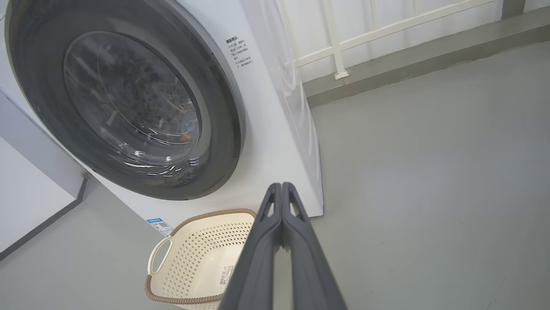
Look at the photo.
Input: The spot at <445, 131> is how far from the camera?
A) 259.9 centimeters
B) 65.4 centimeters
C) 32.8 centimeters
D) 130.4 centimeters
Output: B
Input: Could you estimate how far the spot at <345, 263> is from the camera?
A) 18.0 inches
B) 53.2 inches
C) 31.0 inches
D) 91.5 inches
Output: A
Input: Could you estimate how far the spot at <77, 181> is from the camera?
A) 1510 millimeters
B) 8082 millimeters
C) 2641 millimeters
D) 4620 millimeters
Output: A
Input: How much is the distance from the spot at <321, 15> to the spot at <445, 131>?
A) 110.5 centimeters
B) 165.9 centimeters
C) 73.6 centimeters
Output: C
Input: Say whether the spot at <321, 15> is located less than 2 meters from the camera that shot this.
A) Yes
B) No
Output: A
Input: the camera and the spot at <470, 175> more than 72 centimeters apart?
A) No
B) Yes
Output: A
